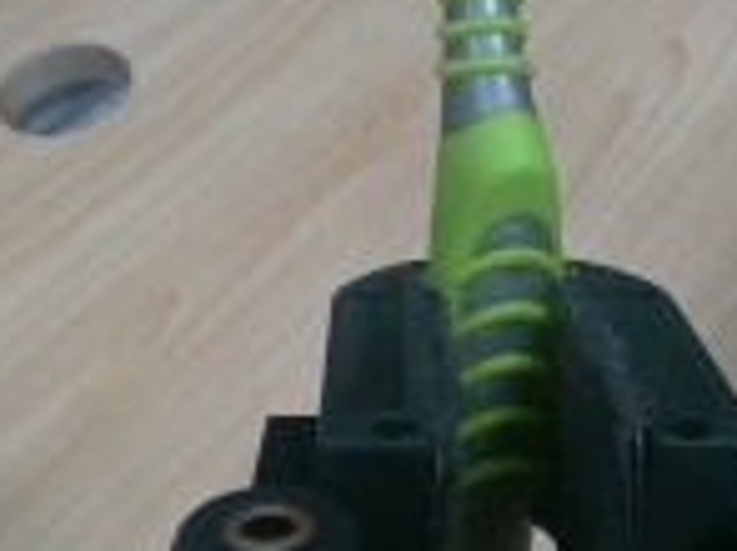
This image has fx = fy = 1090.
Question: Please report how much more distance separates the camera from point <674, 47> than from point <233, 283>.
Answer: Something like 2.0 inches.

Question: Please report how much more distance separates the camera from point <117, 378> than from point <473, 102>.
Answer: Something like 8.4 inches.

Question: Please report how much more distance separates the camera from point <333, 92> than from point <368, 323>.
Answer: Something like 11.3 inches.

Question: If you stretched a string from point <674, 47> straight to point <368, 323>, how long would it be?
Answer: Best guess: 12.5 inches.

